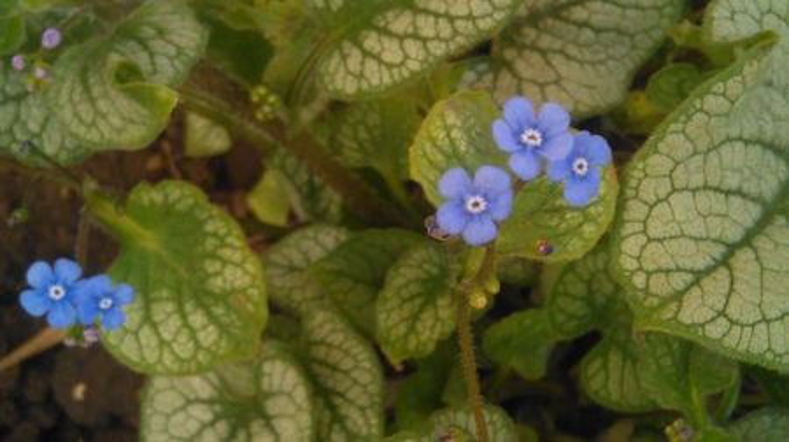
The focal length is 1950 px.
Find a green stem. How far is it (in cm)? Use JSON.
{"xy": [293, 144], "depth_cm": 25.0}
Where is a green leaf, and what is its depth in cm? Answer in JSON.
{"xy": [183, 281], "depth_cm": 22.7}
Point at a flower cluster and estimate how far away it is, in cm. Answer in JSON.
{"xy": [526, 163], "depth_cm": 18.4}
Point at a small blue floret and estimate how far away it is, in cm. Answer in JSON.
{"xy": [532, 135], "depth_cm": 18.6}
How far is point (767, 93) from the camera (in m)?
0.206
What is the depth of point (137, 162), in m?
0.291
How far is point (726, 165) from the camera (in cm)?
20.2
